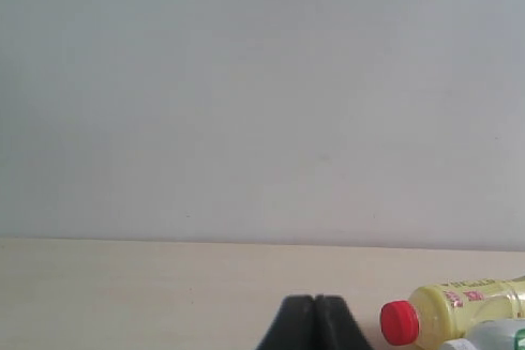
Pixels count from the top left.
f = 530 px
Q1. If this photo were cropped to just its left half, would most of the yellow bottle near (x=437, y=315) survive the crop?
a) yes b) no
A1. b)

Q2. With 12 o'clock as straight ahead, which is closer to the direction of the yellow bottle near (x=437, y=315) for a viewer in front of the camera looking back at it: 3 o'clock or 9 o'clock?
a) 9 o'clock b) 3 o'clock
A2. a)

